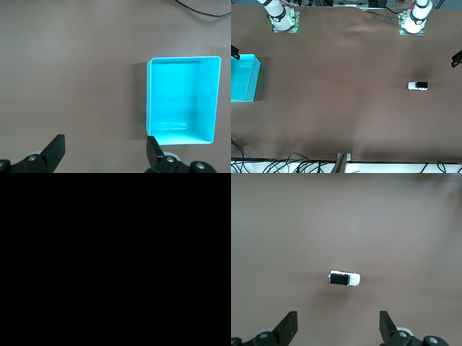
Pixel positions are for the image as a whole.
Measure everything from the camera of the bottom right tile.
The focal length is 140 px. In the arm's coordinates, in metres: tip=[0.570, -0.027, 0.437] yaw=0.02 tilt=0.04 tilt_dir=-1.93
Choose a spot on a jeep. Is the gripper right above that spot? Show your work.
Jeep: pixel (344, 278)
Spot straight below the gripper: (346, 262)
Offset right in the picture ≈ -0.009 m
Offset up in the picture ≈ -0.060 m
Picture right, in the arm's axes = (cos(yaw), sin(yaw)) = (cos(0.02), sin(0.02)) = (1.000, 0.020)
Picture up, in the arm's axes = (-sin(yaw), cos(yaw)) = (-0.020, 1.000)
Move = offset right × picture right + offset up × picture up = -0.009 × (1.000, 0.020) + (-0.060) × (-0.020, 1.000) = (-0.008, -0.060) m
Goal = tip + move = (0.570, -0.027) + (-0.008, -0.060) = (0.562, -0.087) m
Length of the move = √((-0.008)² + (-0.060)²) = 0.061 m
Lined up (within 0.02 m)? 0.061 ≥ 0.02, so no
